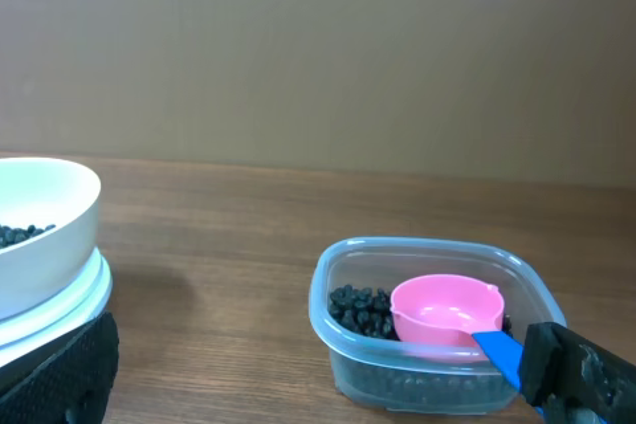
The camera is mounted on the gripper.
Estimate how much forward motion is left before the fingertips come level with the pink scoop. Use millimeters. Just the number.
174
Is the gripper more to the left than the pink scoop is?
Yes.
How far are the fingers' ends from the white bowl at pixel (x=23, y=191), in millimeters? Just the number.
390
